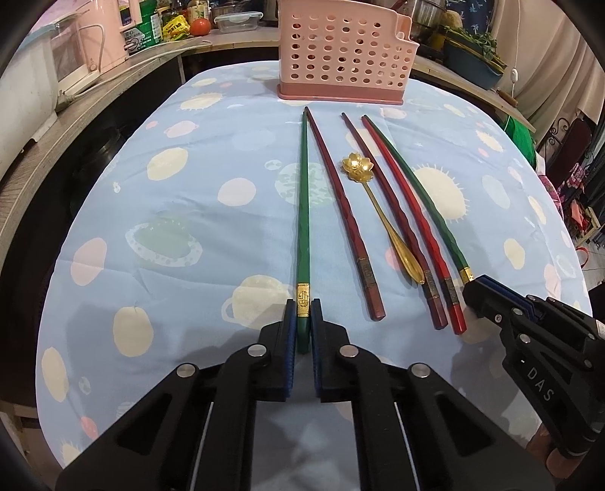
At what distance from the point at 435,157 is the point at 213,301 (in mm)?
252

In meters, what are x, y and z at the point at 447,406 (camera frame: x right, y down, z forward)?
(0.041, 0.046, 0.044)

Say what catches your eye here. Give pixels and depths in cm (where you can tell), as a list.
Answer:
- tomato (200, 27)
- white appliance (22, 94)
- gold flower spoon (382, 211): 17.0 cm
- planter (472, 56)
- pink perforated holder (342, 52): 20.8 cm

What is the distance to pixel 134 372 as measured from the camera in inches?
3.92

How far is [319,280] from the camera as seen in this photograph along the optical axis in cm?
14.0

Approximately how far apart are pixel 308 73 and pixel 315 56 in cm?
2.7

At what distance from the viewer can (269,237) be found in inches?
6.06

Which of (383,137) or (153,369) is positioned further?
(383,137)

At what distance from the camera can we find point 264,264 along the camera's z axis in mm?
143

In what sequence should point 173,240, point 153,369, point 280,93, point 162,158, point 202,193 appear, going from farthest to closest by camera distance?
point 280,93 > point 162,158 > point 202,193 > point 173,240 > point 153,369

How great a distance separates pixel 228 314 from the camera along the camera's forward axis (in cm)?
12.6

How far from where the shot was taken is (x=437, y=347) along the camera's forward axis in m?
0.12

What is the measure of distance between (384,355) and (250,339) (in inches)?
3.03

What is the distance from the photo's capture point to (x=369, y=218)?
0.17m

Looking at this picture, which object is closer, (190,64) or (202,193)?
(202,193)

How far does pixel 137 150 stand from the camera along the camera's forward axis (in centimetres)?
20.3

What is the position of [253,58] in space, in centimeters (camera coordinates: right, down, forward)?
(-12.2, -45.3, 42.2)

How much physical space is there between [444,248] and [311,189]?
11.4 centimetres
